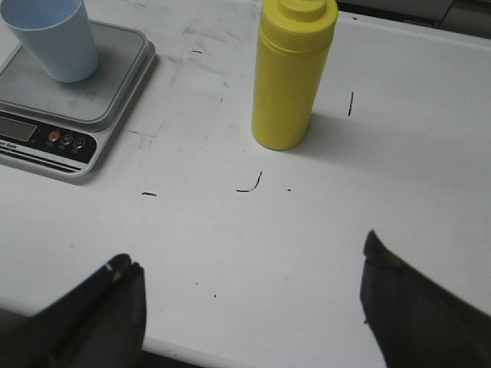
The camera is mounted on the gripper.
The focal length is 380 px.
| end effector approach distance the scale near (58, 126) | 299 mm |
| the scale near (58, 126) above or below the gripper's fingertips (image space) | above |
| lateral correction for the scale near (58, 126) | left: 202 mm |
